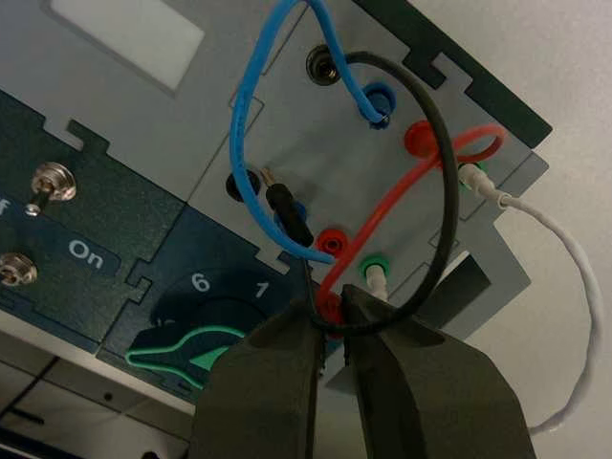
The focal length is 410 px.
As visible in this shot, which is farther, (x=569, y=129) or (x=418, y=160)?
(x=569, y=129)

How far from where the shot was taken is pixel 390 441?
97mm

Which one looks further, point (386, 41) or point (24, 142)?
point (24, 142)

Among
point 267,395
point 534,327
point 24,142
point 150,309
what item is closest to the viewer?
point 267,395

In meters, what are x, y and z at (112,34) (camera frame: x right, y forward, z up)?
(-0.068, 0.142, 0.069)

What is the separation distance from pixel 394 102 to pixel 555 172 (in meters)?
0.152

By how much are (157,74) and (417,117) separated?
0.097 meters

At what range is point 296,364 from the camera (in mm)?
80

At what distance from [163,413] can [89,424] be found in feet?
0.312

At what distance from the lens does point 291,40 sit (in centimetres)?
14.1

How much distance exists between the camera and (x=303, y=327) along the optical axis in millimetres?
100

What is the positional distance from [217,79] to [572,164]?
0.213 m

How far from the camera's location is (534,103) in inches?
8.87

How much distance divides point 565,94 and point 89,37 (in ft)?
0.767

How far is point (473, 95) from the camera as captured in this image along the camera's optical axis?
146 mm

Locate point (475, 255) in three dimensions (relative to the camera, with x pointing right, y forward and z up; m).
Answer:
(0.074, 0.176, -0.011)

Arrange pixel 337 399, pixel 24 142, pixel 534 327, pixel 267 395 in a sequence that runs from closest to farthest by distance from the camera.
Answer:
pixel 267 395 → pixel 24 142 → pixel 337 399 → pixel 534 327

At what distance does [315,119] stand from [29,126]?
0.367ft

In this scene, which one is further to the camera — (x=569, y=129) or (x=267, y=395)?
(x=569, y=129)

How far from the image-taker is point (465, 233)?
17.1 centimetres

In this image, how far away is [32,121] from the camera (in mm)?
157

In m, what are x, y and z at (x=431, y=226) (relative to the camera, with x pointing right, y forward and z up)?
(0.053, 0.171, 0.001)

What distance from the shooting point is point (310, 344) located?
0.090 metres
